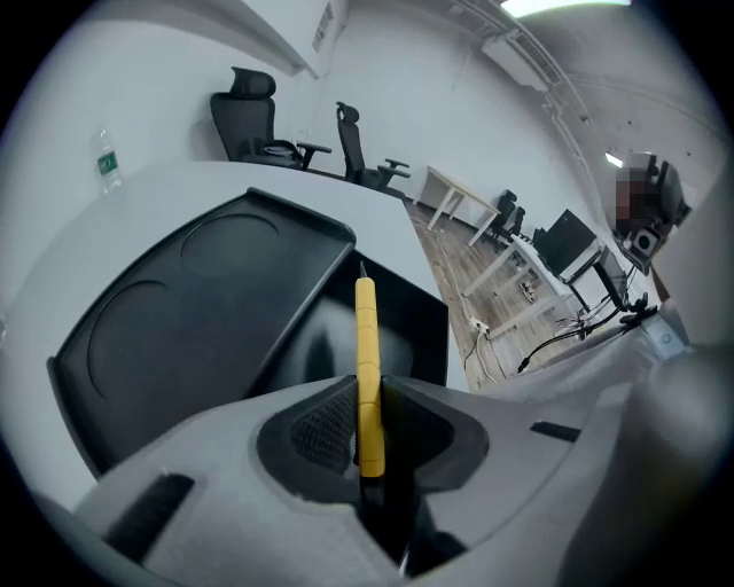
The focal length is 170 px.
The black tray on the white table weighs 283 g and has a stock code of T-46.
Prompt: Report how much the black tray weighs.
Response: The black tray weighs 283 g.

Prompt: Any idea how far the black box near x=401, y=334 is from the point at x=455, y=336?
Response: About 1333 mm

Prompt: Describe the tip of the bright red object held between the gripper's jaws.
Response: The object is yellow, not red; its tip is dark and pointed.

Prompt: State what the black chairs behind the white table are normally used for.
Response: Sitting on

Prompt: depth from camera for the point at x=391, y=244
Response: About 351 mm

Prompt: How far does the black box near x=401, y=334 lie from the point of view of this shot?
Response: About 204 mm

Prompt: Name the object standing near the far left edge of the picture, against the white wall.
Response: A clear plastic bottle

